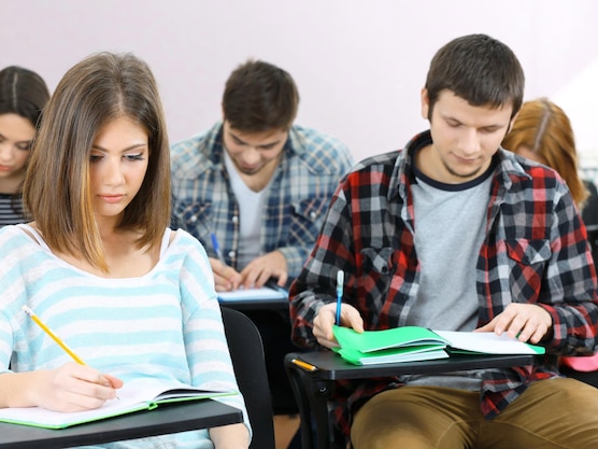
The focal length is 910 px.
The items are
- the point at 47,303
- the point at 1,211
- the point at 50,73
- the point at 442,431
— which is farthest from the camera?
the point at 50,73

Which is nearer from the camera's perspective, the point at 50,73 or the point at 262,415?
the point at 262,415

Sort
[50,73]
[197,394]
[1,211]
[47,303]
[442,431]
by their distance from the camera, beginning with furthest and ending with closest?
1. [50,73]
2. [1,211]
3. [442,431]
4. [47,303]
5. [197,394]

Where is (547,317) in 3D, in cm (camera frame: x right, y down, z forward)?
(53, 20, 195)

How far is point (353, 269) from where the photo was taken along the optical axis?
218 centimetres

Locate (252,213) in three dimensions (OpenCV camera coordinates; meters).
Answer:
(-0.16, -0.04, 3.21)

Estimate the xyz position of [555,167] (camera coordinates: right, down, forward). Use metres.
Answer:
(0.78, -0.17, 2.79)

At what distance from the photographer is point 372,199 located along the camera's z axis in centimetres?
217

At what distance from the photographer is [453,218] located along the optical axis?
7.11 feet

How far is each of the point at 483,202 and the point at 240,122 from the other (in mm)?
1127

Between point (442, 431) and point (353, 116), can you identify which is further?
point (353, 116)

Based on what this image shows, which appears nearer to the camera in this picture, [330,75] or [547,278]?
[547,278]

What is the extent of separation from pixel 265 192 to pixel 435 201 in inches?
44.3

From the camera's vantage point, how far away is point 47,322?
5.10 feet

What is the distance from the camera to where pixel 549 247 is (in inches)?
83.0

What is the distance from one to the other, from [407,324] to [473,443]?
0.30m

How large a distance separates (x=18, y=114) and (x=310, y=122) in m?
1.83

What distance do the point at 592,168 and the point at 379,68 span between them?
1554mm

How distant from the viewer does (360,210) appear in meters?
2.17

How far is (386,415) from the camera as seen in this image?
6.15ft

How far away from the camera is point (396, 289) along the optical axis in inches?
82.0

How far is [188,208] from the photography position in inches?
125

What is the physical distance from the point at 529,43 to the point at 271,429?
3.42m
